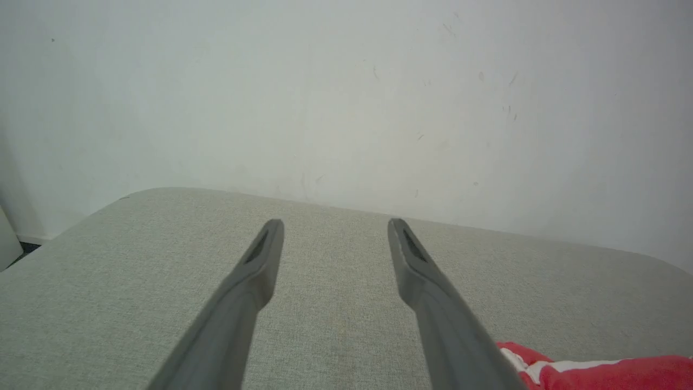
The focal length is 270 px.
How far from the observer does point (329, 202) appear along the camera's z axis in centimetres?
63.8

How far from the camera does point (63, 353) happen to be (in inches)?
7.50

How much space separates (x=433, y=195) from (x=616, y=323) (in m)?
0.376

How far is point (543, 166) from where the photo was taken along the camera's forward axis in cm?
58.5

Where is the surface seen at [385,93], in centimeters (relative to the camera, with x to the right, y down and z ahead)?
(8.1, -18.4, 53.1)

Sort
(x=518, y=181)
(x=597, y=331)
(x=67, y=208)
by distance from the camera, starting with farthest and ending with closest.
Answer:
(x=67, y=208), (x=518, y=181), (x=597, y=331)

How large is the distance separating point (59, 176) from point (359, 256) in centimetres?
78.1

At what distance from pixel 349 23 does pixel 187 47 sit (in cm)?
31.3

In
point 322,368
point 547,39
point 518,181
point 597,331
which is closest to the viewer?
point 322,368

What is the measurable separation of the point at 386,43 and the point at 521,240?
16.80 inches

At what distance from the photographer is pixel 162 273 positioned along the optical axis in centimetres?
27.3

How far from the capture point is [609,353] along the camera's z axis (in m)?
0.248

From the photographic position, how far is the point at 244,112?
556 mm

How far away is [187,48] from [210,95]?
0.093m

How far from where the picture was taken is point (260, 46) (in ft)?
1.652

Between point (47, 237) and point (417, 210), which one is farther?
point (47, 237)

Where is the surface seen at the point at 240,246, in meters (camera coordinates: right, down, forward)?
(-0.127, 0.073, 0.325)

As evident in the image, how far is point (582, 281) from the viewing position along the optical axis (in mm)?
360

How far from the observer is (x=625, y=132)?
0.548 m

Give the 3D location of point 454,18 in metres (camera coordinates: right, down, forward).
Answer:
(0.197, -0.301, 0.473)

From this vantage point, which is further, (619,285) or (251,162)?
(251,162)

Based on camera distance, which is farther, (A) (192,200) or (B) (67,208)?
(B) (67,208)

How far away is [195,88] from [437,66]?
0.479 meters
